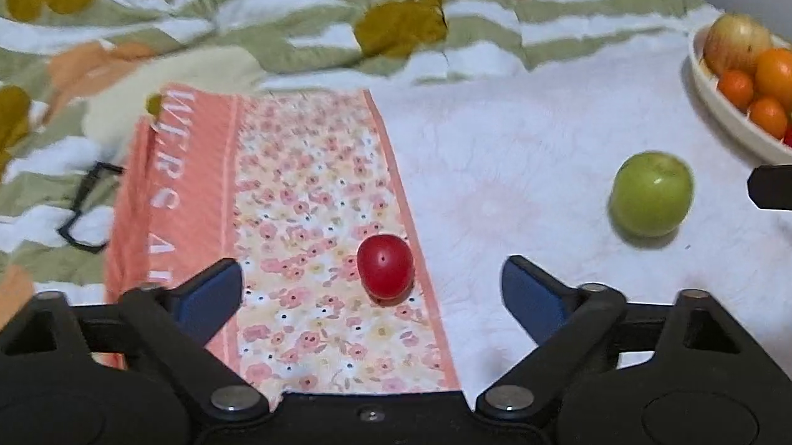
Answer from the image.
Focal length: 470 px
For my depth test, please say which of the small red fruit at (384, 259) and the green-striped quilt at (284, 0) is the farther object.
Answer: the green-striped quilt
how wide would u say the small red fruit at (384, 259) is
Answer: around 0.028 meters
